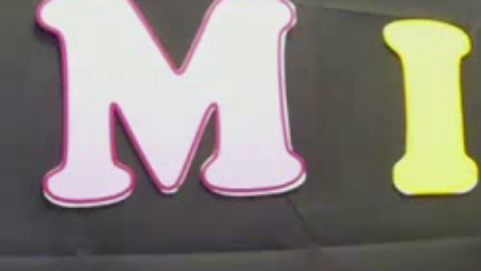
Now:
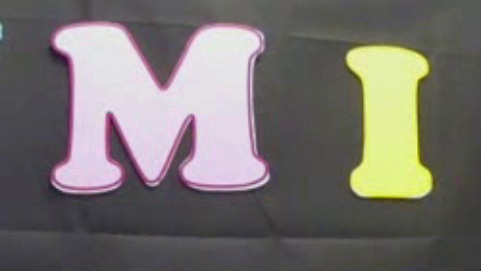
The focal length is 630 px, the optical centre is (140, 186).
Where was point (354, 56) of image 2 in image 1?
[393, 31]
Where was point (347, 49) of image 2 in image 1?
[384, 22]
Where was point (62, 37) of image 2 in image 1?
[50, 9]
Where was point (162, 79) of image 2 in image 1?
[176, 60]
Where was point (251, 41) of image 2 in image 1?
[280, 12]
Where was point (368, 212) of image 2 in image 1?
[410, 212]
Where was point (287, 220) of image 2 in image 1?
[324, 226]
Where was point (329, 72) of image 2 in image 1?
[367, 49]
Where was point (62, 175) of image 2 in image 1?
[57, 184]
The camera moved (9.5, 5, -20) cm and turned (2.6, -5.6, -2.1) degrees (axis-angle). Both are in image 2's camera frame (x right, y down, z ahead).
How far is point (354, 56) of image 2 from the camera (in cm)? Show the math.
Match in image 1: (393, 31)
Lens distortion: too large to triangulate
Estimated depth ≈ 104.1 cm
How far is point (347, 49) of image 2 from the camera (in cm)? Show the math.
Match in image 1: (384, 22)
Lens distortion: too large to triangulate
Estimated depth ≈ 104.2 cm
